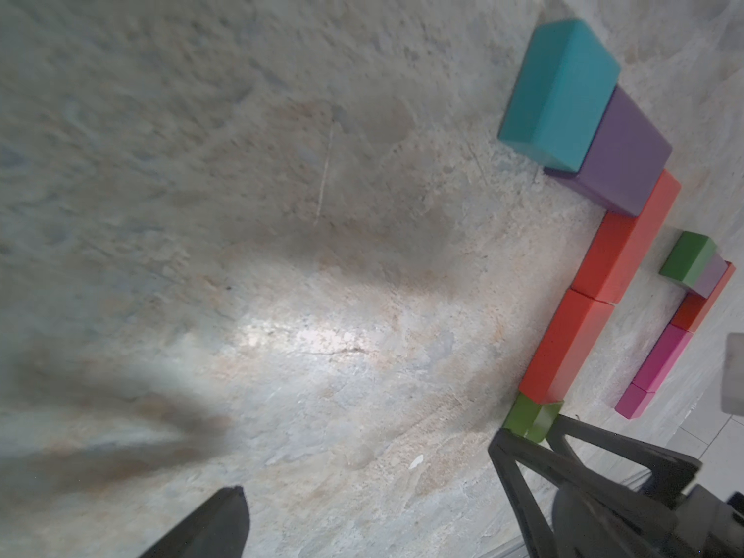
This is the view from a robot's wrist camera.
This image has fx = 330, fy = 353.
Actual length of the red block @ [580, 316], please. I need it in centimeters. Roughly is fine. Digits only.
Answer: 6
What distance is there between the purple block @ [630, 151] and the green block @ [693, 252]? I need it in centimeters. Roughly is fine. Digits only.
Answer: 14
